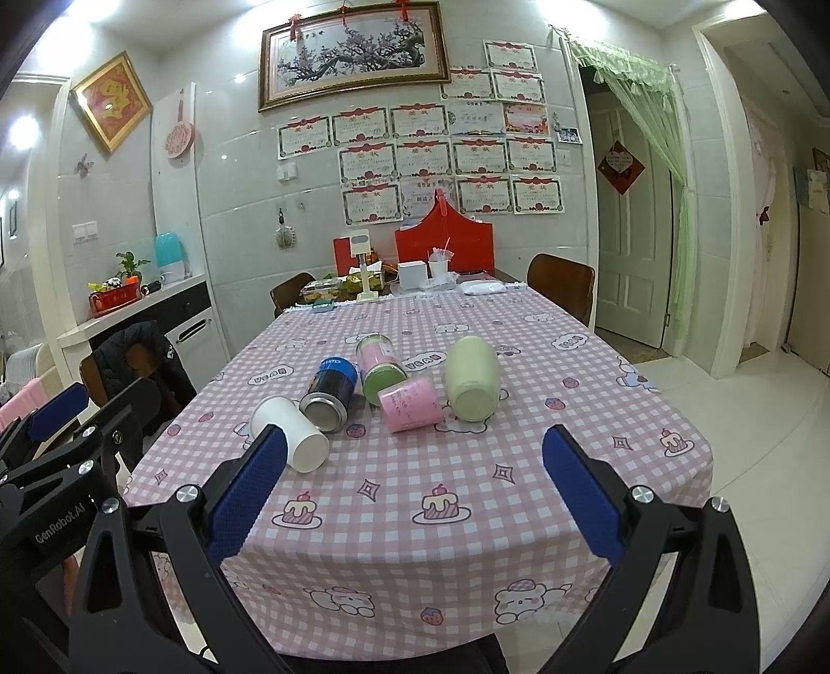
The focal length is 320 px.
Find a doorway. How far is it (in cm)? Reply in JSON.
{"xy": [630, 249], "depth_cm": 197.7}
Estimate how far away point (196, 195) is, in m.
1.33
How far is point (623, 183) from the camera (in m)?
1.82
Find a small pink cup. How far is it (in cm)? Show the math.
Location: (411, 404)
Edges: (382, 411), (436, 395)
Size in the image = √((436 - 382)² + (411 - 395)²) = 56 px
Physical size ≈ 6.8 cm
Distance from the camera = focal length · physical size / size in the image = 320 · 6.8 / 56 = 38.9 cm
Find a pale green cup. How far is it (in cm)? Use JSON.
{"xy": [472, 378], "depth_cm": 38.5}
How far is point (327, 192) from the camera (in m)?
1.39
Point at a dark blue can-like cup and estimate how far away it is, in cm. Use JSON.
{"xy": [329, 386], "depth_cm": 40.4}
